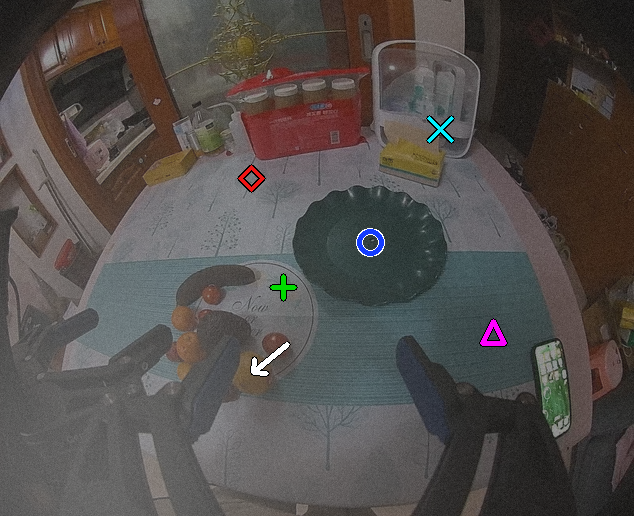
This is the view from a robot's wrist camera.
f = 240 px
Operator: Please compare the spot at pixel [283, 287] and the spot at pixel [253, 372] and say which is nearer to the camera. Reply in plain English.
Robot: Between the spot at pixel [283, 287] and the spot at pixel [253, 372], the one more in the foreground is the spot at pixel [253, 372].
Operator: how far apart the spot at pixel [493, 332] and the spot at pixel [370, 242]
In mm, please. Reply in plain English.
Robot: The distance separating the spot at pixel [493, 332] and the spot at pixel [370, 242] is roughly 238 mm.
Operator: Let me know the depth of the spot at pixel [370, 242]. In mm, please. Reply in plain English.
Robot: The camera's distance to the spot at pixel [370, 242] comes out to 376 mm.
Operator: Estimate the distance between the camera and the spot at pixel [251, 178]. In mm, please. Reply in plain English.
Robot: Along the camera's viewing axis, the spot at pixel [251, 178] is 544 mm out.
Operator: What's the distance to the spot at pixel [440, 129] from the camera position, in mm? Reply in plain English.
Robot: The camera sees the spot at pixel [440, 129] at a depth of 435 mm.
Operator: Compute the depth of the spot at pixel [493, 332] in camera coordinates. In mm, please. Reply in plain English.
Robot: From the look of it, the spot at pixel [493, 332] is 270 mm from the camera.
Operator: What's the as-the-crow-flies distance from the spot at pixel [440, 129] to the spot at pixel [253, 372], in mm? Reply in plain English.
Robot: A string stretched from the spot at pixel [440, 129] to the spot at pixel [253, 372] would measure 597 mm.
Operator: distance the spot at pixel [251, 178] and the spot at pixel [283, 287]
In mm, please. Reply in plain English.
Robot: From the spot at pixel [251, 178] to the spot at pixel [283, 287] it is 333 mm.
